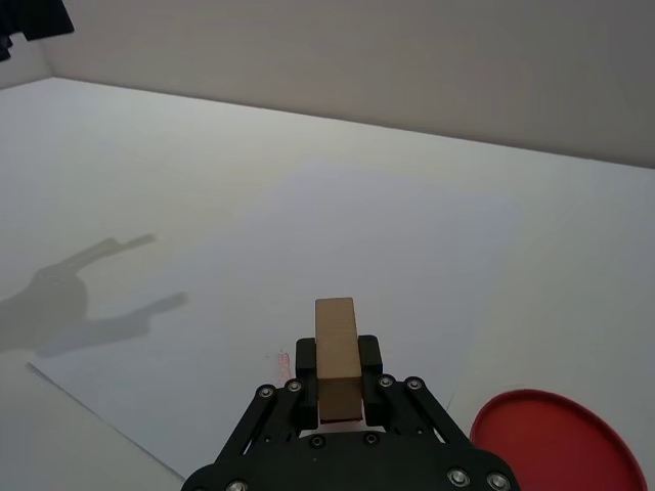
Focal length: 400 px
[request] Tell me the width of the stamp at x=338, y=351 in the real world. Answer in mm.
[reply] about 17 mm
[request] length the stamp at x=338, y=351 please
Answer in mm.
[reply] about 52 mm
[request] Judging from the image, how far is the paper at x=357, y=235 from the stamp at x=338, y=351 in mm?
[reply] about 150 mm
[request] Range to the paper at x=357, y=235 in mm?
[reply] about 306 mm
